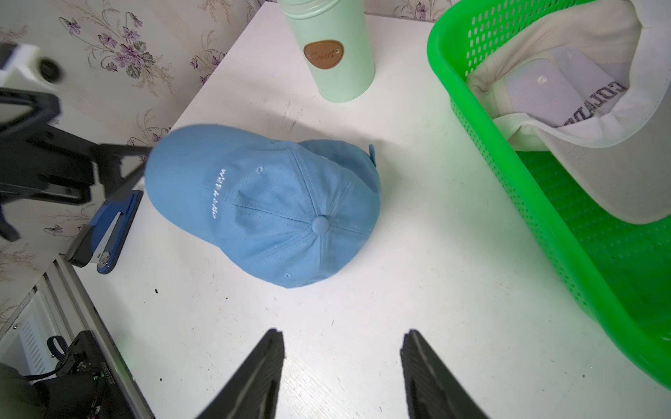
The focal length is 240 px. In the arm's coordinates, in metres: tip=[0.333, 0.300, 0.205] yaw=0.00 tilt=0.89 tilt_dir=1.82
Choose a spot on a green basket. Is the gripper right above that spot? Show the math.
Green basket: at (609, 256)
Going straight down, the gripper lands at: (390, 322)
Gap right in the image ≈ 0.216 m
Gap up in the image ≈ 0.057 m
Image right, in the arm's axes = (cos(yaw), sin(yaw)) = (cos(0.00), sin(0.00)) = (1.000, 0.000)
Image up, in the arm's axes = (-sin(yaw), cos(yaw)) = (0.000, 1.000)
Move = gap right × image right + gap up × image up = 0.216 × (1.000, 0.000) + 0.057 × (0.000, 1.000) = (0.216, 0.057) m
New position = tip + move = (0.333, 0.300) + (0.216, 0.057) = (0.549, 0.357) m
Distance to move = √(0.216² + 0.057²) = 0.223 m
Lined up (within 0.02 m)? 0.223 ≥ 0.02, so no
